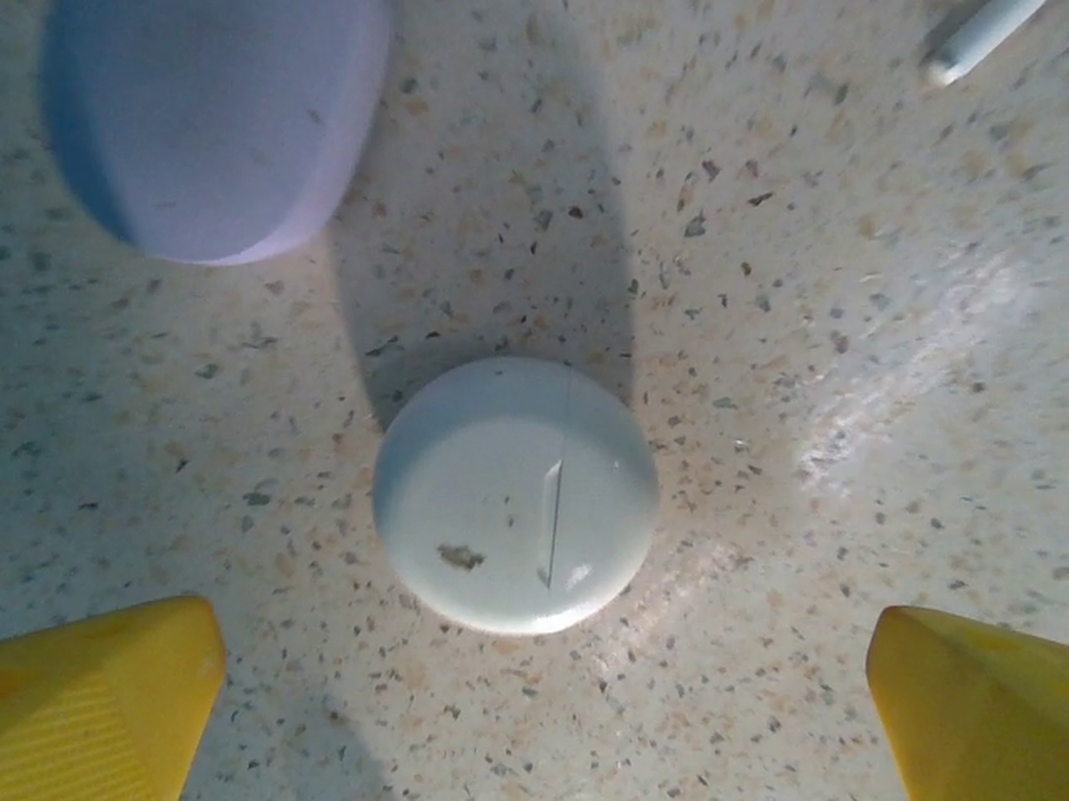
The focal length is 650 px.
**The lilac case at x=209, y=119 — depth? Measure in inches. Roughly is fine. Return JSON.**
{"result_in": 3}

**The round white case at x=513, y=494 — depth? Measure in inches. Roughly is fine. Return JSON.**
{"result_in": 4}

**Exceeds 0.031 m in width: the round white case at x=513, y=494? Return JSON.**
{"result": true}

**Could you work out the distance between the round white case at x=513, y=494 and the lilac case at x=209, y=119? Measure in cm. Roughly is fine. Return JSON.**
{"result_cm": 7}

